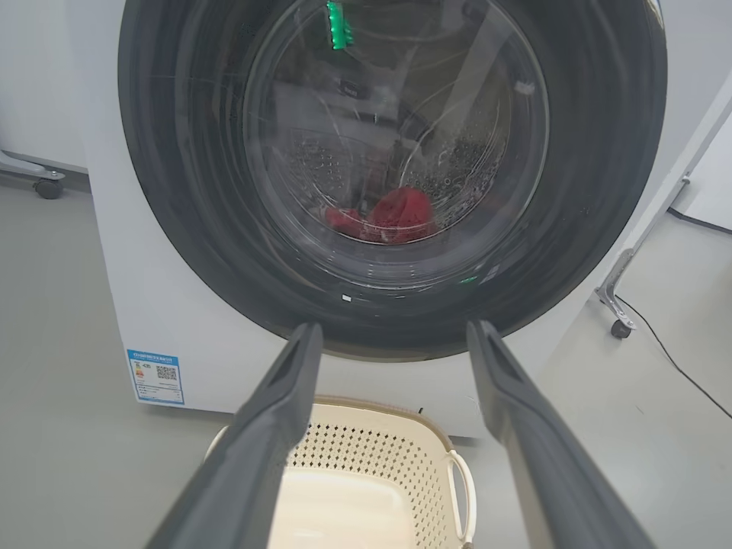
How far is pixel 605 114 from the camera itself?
0.305 m

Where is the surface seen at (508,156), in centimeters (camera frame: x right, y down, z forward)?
(15.4, -12.6, 39.4)

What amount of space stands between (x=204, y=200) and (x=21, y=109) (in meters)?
0.932

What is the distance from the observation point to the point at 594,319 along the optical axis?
1.079 metres

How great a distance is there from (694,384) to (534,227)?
0.972 metres

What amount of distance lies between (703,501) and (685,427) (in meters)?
0.204

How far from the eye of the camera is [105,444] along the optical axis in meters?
0.490

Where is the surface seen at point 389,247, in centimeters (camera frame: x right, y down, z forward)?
(3.0, -3.3, 46.0)

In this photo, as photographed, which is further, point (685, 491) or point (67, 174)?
point (67, 174)

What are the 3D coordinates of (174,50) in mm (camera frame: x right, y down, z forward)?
(-151, -177, 304)

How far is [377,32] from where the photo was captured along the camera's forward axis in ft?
1.122

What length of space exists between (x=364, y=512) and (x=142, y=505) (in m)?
0.275

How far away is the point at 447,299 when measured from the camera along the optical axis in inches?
16.50

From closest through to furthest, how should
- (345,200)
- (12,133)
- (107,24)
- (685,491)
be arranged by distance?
(107,24)
(345,200)
(685,491)
(12,133)

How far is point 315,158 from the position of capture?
1.386ft

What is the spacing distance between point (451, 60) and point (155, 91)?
0.260m

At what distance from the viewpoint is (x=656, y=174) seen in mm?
367

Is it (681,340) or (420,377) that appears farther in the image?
(681,340)

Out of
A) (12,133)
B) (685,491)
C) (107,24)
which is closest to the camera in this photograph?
(107,24)

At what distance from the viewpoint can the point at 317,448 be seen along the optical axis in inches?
20.44

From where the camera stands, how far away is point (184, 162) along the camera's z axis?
35.0 centimetres

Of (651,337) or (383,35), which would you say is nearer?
(383,35)

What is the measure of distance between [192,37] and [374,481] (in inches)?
21.83
